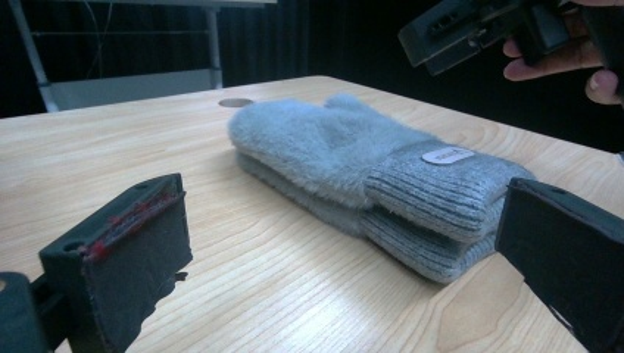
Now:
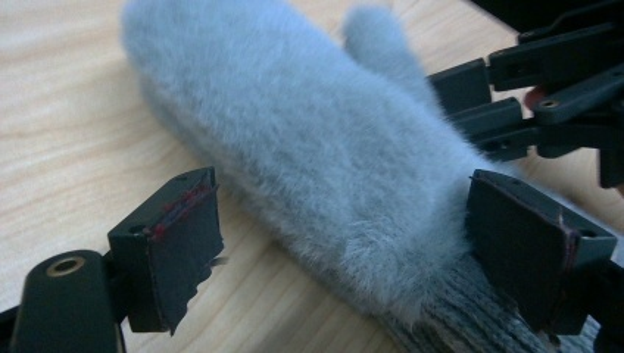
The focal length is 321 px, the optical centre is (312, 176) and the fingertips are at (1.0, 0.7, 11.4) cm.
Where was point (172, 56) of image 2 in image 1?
[247, 129]
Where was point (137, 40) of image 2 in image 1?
[234, 128]
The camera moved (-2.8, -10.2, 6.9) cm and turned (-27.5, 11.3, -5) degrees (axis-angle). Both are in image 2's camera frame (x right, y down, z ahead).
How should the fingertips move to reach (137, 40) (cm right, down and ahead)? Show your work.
Match in image 1: (234, 128)
Lens distortion: small
With the camera's turn undone = (234, 128) rotated by (27.5, -11.3, 5) degrees = (147, -84)
Shift in y = -84 − 40 = -124 px
Pixels from centre = -84 − 176 = -260 px
Depth = (focal length × move down − pixels from centre × move ahead) ÷ shift = (321 × (-10.2) − (-260) × 6.9) ÷ (-124) = (-3274.2 − (-1794)) ÷ (-124) = -1480.2 ÷ (-124) = 11.9 cm
Right of the camera = (x − centre x) × depth ÷ focal length = (137 − 312) × 11.9 ÷ 321 = -6.5 cm
Down from the camera = (y − centre y) × depth ÷ focal length = (40 − 176) × 11.9 ÷ 321 = -5.0 cm
Offset = (right, down, depth) − fingertips = (-6.5, -5.0, 11.9) − (1.0, 0.7, 11.4) = (-7.5, -5.7, 0.5) cm
Between the fingers? no
